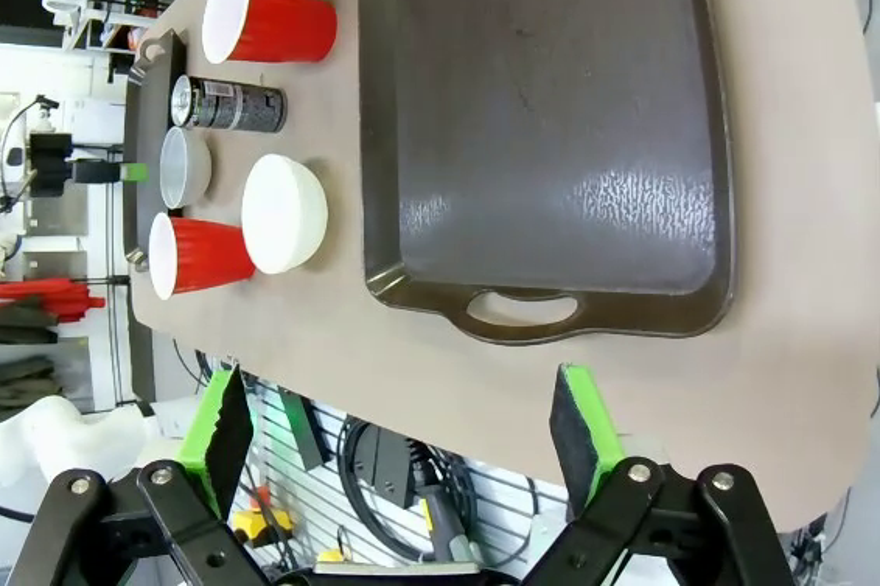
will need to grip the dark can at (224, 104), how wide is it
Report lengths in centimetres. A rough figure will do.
approximately 5 centimeters

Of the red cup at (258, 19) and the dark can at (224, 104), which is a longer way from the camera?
the dark can

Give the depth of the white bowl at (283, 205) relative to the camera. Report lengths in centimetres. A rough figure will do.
approximately 52 centimeters

